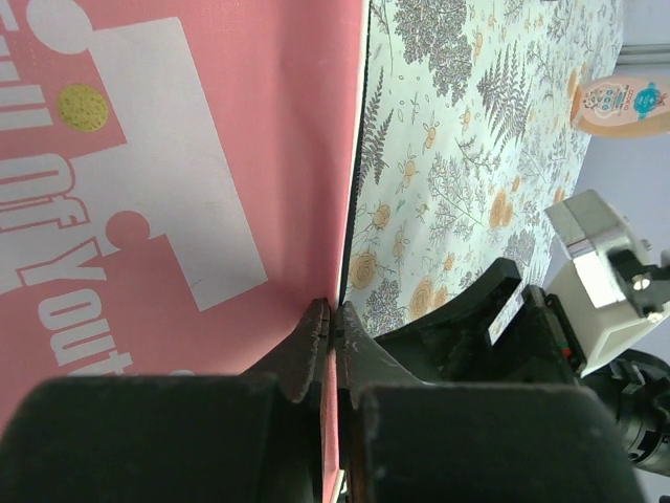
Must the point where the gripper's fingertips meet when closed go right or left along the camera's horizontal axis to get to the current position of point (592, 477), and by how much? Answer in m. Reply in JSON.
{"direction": "right", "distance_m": 0.020}

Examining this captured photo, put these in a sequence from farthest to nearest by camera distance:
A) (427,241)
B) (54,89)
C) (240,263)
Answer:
(427,241) > (240,263) > (54,89)

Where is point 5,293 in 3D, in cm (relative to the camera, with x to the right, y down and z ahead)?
(-9.0, 1.0, 11.0)

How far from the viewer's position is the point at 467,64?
0.32m

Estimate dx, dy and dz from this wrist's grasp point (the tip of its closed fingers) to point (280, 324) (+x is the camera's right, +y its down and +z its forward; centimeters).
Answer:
(-2.0, 0.8, 1.0)

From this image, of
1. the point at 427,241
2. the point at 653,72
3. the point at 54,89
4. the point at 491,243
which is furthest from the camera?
the point at 653,72

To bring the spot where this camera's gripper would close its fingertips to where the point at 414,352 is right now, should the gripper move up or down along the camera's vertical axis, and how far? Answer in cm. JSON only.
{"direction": "down", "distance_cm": 4.0}

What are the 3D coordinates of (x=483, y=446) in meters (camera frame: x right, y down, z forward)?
(0.011, 0.015, 0.031)

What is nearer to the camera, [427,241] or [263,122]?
[263,122]

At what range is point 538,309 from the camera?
0.21m

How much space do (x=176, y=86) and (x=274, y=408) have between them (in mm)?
113

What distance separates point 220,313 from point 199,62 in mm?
84

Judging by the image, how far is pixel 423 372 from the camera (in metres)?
0.24

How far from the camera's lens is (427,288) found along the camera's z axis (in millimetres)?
374

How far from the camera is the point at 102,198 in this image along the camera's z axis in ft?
0.39

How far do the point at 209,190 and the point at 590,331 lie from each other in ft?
0.57

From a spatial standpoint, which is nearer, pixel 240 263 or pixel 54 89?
pixel 54 89

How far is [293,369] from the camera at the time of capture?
0.08 m

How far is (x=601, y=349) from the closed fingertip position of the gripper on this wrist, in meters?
0.13

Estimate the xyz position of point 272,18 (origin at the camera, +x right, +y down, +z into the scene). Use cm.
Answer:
(-2.0, -7.5, 12.8)

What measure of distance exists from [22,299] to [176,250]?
4.3 cm

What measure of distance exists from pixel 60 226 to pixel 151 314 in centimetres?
3.8

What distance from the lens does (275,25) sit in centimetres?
12.8

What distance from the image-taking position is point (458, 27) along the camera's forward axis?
30.0 cm

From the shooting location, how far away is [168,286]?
136 mm

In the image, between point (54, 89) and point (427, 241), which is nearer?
point (54, 89)

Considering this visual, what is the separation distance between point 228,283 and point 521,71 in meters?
0.41
